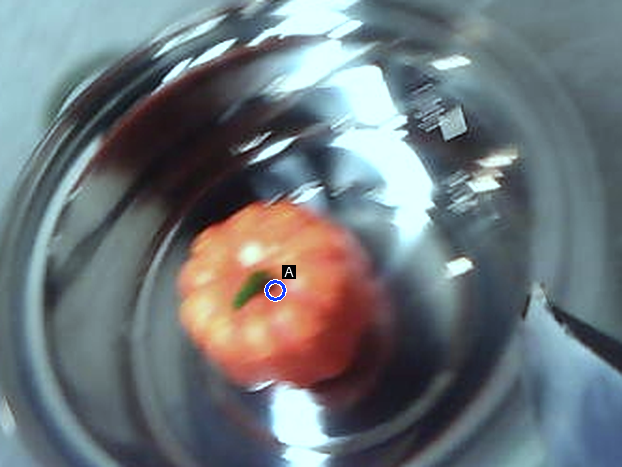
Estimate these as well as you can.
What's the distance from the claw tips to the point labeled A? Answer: 0.201 m.
